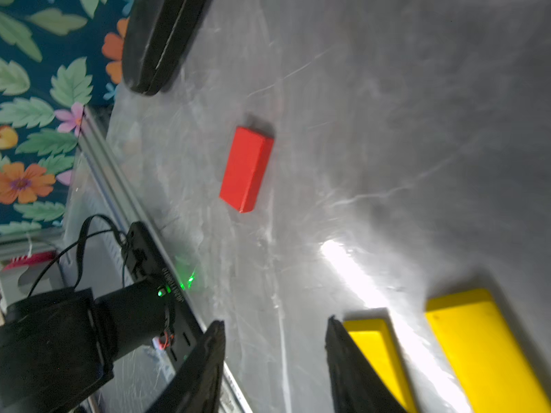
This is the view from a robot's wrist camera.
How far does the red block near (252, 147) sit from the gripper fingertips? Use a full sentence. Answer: The red block near (252, 147) sits 11.9 cm from the gripper's fingertips.
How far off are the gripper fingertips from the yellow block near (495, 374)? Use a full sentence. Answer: The yellow block near (495, 374) lies roughly 11.3 cm from the fingertips.
